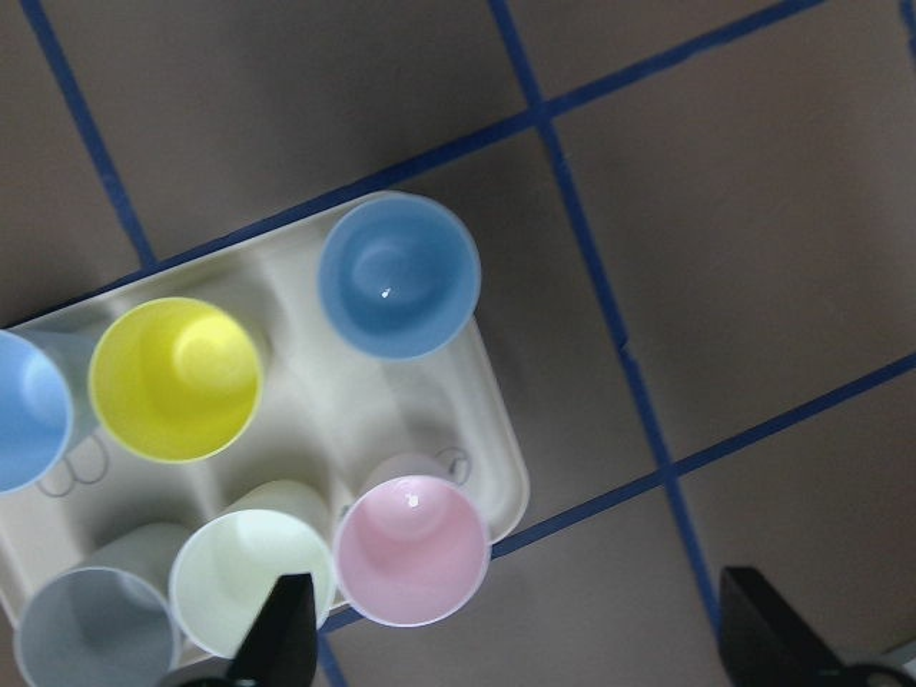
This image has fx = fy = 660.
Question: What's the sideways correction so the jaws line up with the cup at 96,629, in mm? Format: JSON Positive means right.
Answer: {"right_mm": -208}

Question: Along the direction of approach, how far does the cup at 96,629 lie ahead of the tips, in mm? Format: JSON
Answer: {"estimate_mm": 181}

